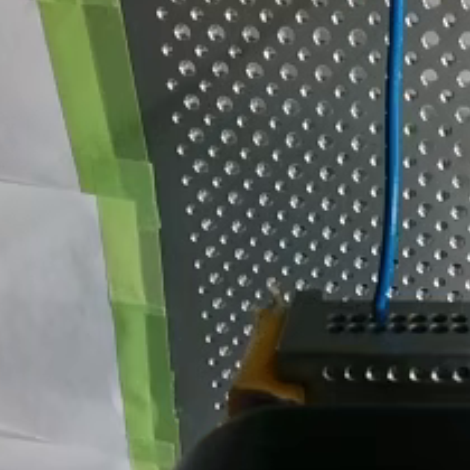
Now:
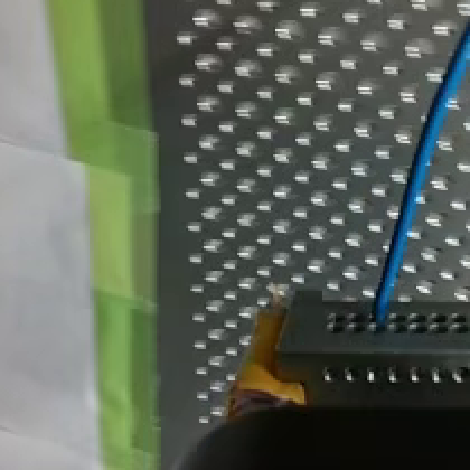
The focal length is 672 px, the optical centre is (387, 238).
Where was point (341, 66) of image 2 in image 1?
[301, 94]
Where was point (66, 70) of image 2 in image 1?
[74, 120]
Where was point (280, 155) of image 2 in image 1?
[258, 170]
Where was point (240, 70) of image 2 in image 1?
[218, 105]
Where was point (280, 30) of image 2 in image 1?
[248, 70]
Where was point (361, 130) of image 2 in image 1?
[322, 143]
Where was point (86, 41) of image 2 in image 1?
[89, 95]
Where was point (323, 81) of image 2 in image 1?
[285, 107]
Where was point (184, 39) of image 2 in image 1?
[169, 85]
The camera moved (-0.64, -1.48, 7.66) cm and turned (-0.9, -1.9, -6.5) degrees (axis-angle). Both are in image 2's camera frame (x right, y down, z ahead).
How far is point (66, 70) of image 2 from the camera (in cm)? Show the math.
In image 1: (74, 120)
Lens distortion: small
Corrected for the turn = (74, 120) rotated by (0.9, 1.9, 6.5) degrees = (115, 78)
Shift in x = 115 - 66 = 49 px
Pixels from centre = 115 - 387 = -272 px
Depth = (focal length * move right - pixels from centre * move ahead) / shift = (672 * (-0.64) - (-272) * 7.66) / 49 = (-430.08 - (-2083.52)) / 49 = 1653.44 / 49 = 33.7 cm
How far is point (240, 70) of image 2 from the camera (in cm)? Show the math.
In image 1: (218, 105)
Lens distortion: small
Corrected for the turn = (218, 105) rotated by (0.9, 1.9, 6.5) degrees = (258, 78)
Shift in x = 258 - 240 = 18 px
Pixels from centre = 258 - 387 = -129 px
Depth = (focal length * move right - pixels from centre * move ahead) / shift = (672 * (-0.64) - (-129) * 7.66) / 18 = (-430.08 - (-988.14)) / 18 = 558.06 / 18 = 31.0 cm
